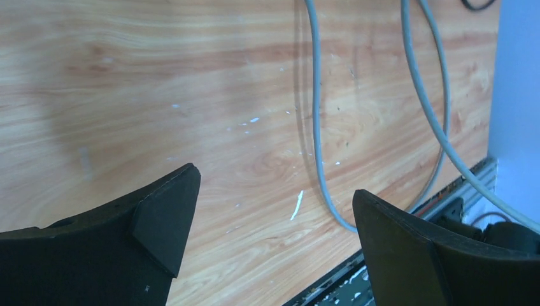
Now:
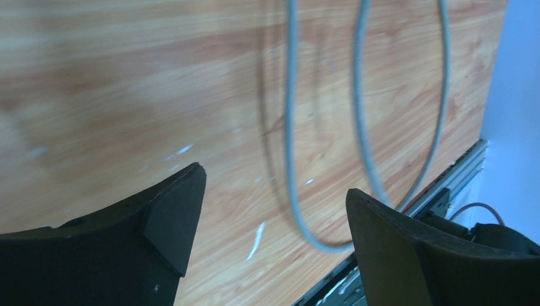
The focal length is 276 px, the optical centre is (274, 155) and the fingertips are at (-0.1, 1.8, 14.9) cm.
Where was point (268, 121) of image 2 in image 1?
[308, 109]
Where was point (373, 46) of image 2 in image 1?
[384, 62]
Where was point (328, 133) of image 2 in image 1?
[352, 126]
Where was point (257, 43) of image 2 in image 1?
[293, 52]
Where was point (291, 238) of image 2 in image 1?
[324, 210]
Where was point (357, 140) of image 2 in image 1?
[375, 135]
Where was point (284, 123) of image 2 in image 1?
[313, 115]
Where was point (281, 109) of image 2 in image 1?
[312, 103]
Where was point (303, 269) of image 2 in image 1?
[333, 243]
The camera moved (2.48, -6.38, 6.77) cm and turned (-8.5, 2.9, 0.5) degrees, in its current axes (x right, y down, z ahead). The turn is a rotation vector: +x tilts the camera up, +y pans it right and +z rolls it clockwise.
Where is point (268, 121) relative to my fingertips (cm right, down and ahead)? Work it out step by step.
In image 1: (308, 109)
Lens distortion: small
Without the rotation = (308, 109) rotated by (8.5, -2.9, -0.5) degrees = (294, 66)
Shift in y = 66 − 121 = -55 px
Pixels from centre = 66 − 155 = -89 px
Depth = (focal length × move down − pixels from centre × move ahead) ÷ shift = (276 × (-6.38) − (-89) × 6.77) ÷ (-55) = (-1760.88 − (-602.53)) ÷ (-55) = -1158.35 ÷ (-55) = 21.1 cm
Right of the camera = (x − centre x) × depth ÷ focal length = (268 − 274) × 21.1 ÷ 276 = -0.5 cm
Down from the camera = (y − centre y) × depth ÷ focal length = (121 − 155) × 21.1 ÷ 276 = -2.6 cm
Offset = (right, down, depth) − fingertips = (-0.5, -2.6, 21.1) − (-0.1, 1.8, 14.9) = (-0.4, -4.4, 6.2) cm
Between the fingers? no
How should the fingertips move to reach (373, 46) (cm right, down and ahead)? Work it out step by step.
In image 1: (384, 62)
Lens distortion: small
Without the rotation = (384, 62) rotated by (8.5, -2.9, -0.5) degrees = (374, 15)
Shift in y = 15 − 46 = -31 px
Pixels from centre = 15 − 155 = -140 px
Depth = (focal length × move down − pixels from centre × move ahead) ÷ shift = (276 × (-6.38) − (-140) × 6.77) ÷ (-31) = (-1760.88 − (-947.8)) ÷ (-31) = -813.08 ÷ (-31) = 26.2 cm
Right of the camera ≈ 9.5 cm
Down from the camera ≈ -10.5 cm
Offset = (right, down, depth) − fingertips = (9.5, -10.5, 26.2) − (-0.1, 1.8, 14.9) = (9.6, -12.3, 11.3) cm
Between the fingers? no
